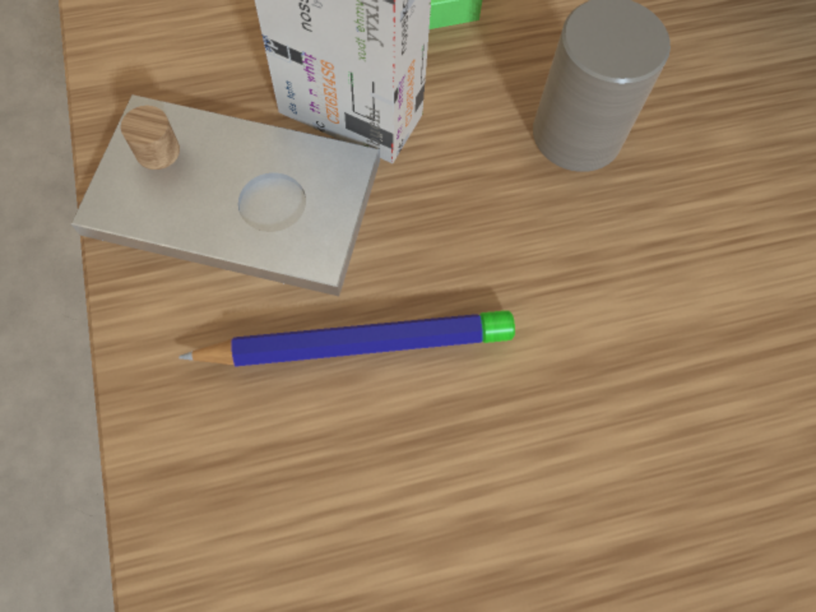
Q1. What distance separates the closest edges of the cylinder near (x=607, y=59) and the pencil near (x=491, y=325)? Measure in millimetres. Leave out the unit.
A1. 68

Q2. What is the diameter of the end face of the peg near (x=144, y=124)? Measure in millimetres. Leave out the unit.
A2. 17

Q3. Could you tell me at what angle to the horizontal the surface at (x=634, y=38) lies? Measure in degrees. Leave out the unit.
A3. 0

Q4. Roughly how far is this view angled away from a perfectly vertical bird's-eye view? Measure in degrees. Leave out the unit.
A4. 22

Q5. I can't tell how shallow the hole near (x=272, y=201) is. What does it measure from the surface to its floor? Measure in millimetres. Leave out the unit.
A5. 3

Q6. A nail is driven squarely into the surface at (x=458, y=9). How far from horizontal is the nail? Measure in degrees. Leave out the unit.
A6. 0

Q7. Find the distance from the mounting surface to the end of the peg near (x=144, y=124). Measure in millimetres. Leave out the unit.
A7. 16

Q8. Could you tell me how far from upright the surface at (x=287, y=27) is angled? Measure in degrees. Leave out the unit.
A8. 0

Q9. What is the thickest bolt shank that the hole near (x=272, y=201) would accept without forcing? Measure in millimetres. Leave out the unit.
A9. 25

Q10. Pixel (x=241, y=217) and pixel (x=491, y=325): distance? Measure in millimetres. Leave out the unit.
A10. 99

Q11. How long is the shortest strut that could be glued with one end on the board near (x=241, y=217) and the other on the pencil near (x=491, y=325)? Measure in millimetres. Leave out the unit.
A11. 14

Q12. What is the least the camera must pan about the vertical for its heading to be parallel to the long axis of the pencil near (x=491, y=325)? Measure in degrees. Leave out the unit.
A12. 80

